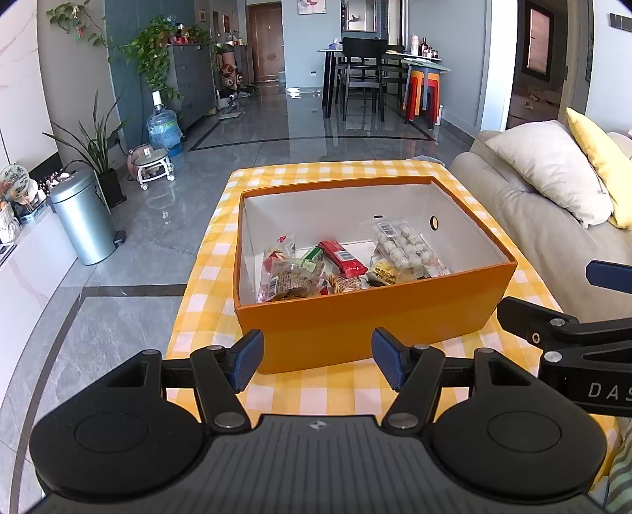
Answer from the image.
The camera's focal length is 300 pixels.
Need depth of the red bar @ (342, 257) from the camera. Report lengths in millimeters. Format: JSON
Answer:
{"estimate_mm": 375}
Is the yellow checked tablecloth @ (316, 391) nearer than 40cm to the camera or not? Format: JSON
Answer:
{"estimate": true}
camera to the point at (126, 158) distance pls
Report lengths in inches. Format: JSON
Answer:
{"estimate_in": 72.8}
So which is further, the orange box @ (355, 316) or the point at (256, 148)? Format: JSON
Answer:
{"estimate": "point at (256, 148)"}
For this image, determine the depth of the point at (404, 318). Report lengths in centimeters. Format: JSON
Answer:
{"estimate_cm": 27.7}
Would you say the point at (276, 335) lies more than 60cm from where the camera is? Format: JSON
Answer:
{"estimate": false}
